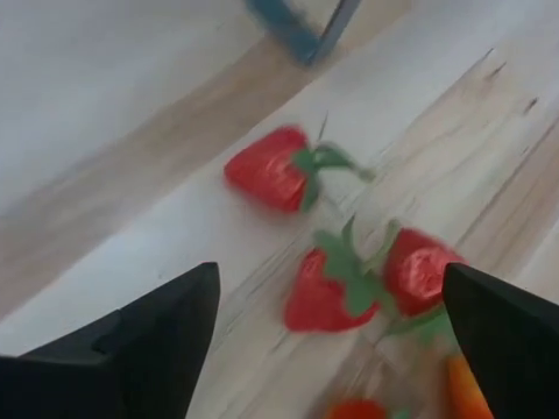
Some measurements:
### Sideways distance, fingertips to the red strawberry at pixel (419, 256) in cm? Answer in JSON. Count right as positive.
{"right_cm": 3.2}

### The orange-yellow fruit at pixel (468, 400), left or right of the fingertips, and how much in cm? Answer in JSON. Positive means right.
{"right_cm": 5.3}

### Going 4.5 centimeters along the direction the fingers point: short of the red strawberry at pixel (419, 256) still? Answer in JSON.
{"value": false}

